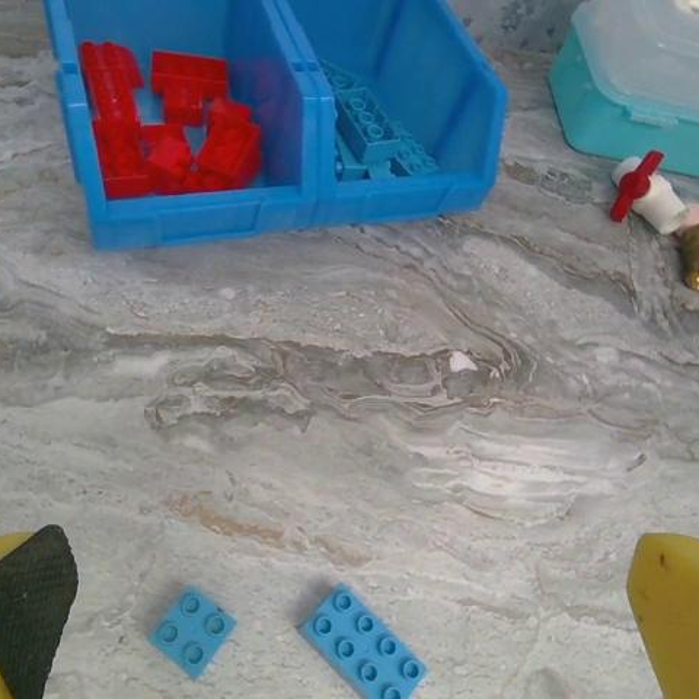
Which way should the gripper move sideways to back away from the blue brick at 195,626, left or right, from the camera's view?
(1) left (2) right
(2)
Measuring in pixels up from the bottom edge of the photo, is the light blue lego at 364,127 at a greater height than the blue brick at 195,626?
(1) no (2) yes
(2)
Someone ordered these by distance from the lens, farthest first: the light blue lego at 364,127, then the blue brick at 195,626. Is that wrong or correct?
(1) wrong (2) correct
(2)
To drag a cursor across this photo from the light blue lego at 364,127 to the blue brick at 195,626, which way would you move the mouse, right or left?
(1) left (2) right
(1)
Suppose the blue brick at 195,626 and the light blue lego at 364,127 were aligned directly in front of the lens, one behind the other. Which would hide the other, the light blue lego at 364,127 or the blue brick at 195,626?
(1) the light blue lego (2) the blue brick
(2)
